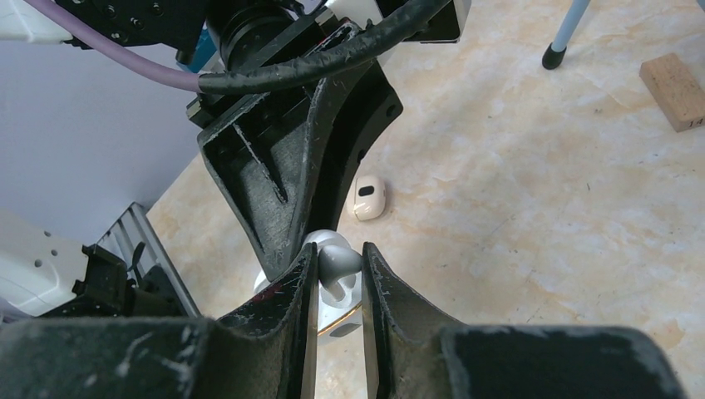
what is distance of pixel (337, 94) to the camera
Use a full sentence.
Answer:
Pixel (337, 94) is at a depth of 0.174 m.
how far away is pixel (15, 153) from the camera in this shot
Use a full sentence.
Answer:
The picture puts pixel (15, 153) at a depth of 0.554 m.
camera to pixel (49, 368) distance pls
Use a full sentence.
Answer:
The distance from the camera to pixel (49, 368) is 0.031 m.
